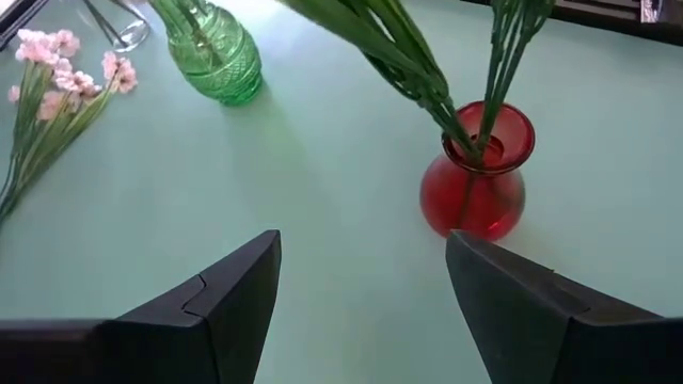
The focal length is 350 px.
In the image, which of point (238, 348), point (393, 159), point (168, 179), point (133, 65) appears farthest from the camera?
point (133, 65)

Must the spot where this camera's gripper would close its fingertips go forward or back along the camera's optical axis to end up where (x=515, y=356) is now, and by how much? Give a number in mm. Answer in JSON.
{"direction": "back", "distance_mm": 34}

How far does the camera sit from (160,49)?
423 millimetres

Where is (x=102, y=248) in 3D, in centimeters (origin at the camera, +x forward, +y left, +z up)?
(32.4, 22.3, -5.5)

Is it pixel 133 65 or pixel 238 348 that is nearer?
pixel 238 348

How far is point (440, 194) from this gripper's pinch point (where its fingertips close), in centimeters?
13.0

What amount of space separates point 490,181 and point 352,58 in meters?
0.20

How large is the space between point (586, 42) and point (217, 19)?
0.31 meters

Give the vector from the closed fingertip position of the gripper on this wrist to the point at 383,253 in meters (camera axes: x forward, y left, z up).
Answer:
(0.149, -0.022, -0.029)

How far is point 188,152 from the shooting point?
346 mm

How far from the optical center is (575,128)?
0.26 m

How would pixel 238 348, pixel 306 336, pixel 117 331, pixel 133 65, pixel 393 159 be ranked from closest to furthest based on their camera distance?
pixel 117 331 → pixel 238 348 → pixel 306 336 → pixel 393 159 → pixel 133 65

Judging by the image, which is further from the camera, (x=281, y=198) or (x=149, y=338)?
(x=281, y=198)

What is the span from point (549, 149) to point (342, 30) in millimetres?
215

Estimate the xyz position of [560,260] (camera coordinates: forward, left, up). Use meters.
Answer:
(0.226, -0.145, -0.047)

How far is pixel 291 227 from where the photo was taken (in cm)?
28.5

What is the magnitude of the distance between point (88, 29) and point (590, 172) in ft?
2.02

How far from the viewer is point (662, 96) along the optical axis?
25.3 centimetres

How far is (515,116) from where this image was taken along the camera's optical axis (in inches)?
6.68

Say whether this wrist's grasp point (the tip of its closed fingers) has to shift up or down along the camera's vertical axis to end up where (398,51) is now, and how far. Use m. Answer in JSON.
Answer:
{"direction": "up", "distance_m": 0.065}

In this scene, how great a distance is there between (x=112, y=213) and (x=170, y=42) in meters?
0.17

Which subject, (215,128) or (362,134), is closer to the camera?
(362,134)

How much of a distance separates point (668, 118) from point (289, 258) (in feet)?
0.97

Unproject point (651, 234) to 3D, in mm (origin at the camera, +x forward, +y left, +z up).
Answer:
(219, -199, -29)

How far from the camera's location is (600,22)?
11.27 inches

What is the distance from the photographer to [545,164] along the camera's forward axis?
25.4cm

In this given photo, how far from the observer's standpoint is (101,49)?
1.486 feet
